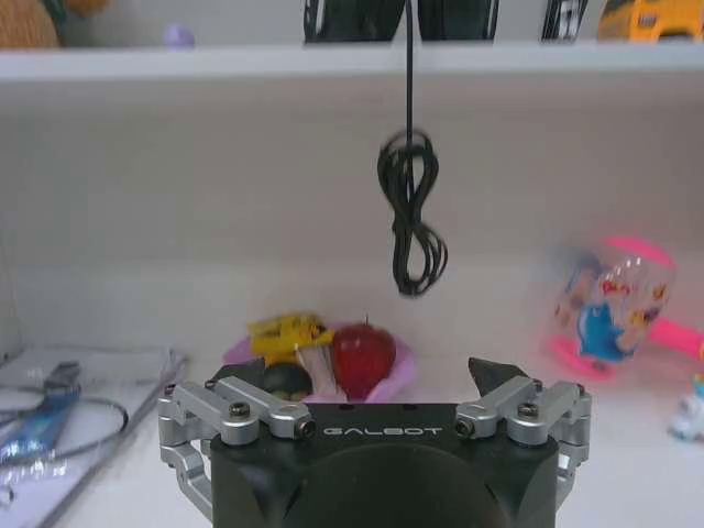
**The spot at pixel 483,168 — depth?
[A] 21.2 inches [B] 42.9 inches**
[A] 21.2 inches

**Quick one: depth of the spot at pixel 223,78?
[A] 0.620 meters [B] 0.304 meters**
[B] 0.304 meters

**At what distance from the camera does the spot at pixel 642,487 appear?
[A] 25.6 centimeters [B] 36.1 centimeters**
[B] 36.1 centimeters

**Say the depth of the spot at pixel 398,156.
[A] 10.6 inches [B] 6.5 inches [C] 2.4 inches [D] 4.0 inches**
[A] 10.6 inches

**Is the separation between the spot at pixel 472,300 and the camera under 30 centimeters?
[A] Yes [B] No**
[B] No

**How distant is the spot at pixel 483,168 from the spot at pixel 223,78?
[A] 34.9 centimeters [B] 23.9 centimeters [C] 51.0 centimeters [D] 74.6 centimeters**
[A] 34.9 centimeters

